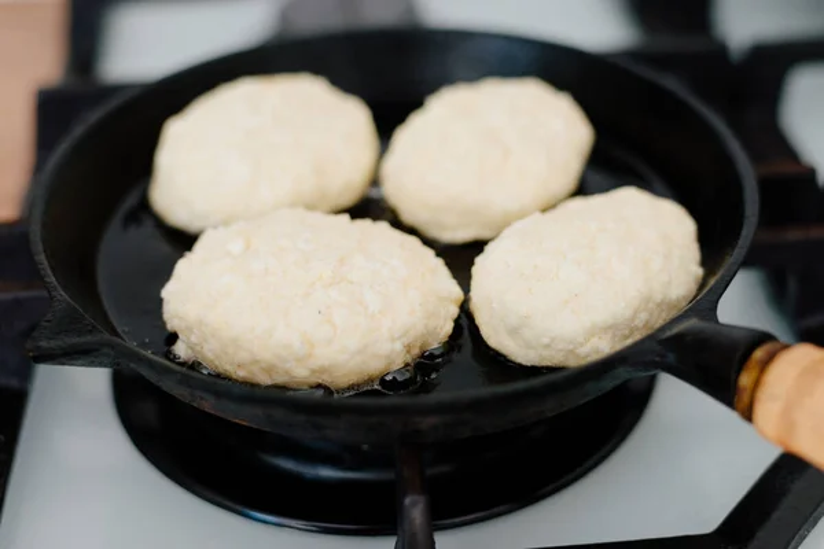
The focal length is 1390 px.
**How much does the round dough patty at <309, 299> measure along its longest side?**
9.4 centimeters.

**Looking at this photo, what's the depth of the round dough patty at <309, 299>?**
43.5 centimeters.

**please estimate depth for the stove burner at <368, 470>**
43.6 centimeters.

